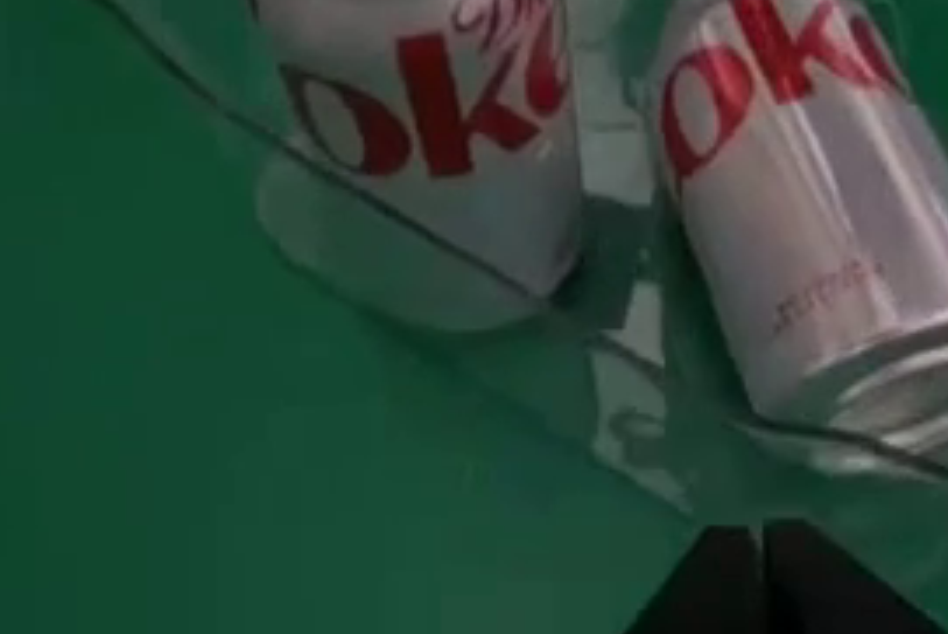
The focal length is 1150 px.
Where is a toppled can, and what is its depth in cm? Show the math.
Location: (830, 197)
Opposite edges: (702, 276), (946, 154)
Size in the image = sqrt((946 - 702)^2 + (276 - 154)^2) = 273 px
True size: about 6.2 cm
Distance from the camera = focal length * true size / size in the image = 1150 * 6.2 / 273 = 26.1 cm
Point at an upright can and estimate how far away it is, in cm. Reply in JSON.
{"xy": [379, 1], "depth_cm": 22.1}
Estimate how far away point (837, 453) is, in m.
0.276
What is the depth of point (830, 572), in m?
0.094
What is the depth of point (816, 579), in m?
0.091
